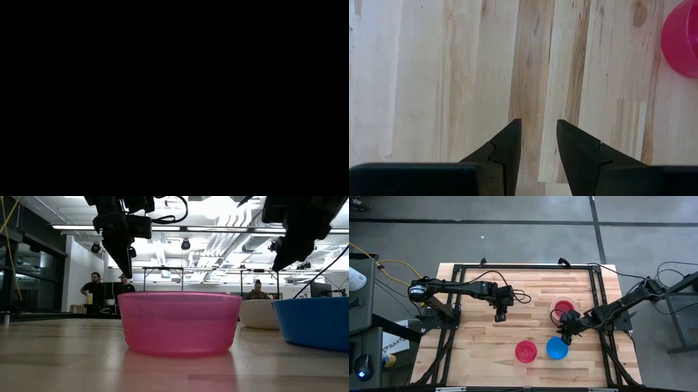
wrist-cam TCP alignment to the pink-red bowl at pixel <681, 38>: 16cm to the right, 5cm up
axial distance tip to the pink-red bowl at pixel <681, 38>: 10cm
